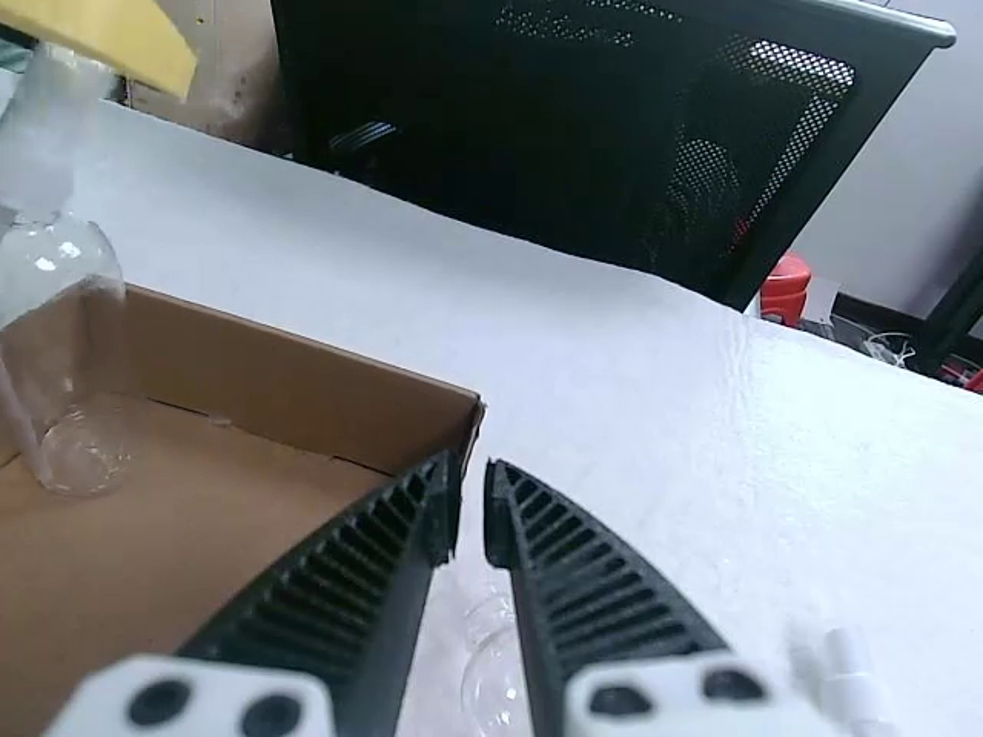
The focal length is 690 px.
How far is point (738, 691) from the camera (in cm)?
7.5
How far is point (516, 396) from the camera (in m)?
0.337
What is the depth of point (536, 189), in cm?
60.7
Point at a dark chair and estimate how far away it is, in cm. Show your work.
Location: (616, 138)
Opposite edges: (297, 154), (856, 154)
Apparent size = 856 - 297 = 559 px
Real size ≈ 48.9 cm
Depth = focal length * real size / apparent size = 690 * 48.9 / 559 = 60.4 cm
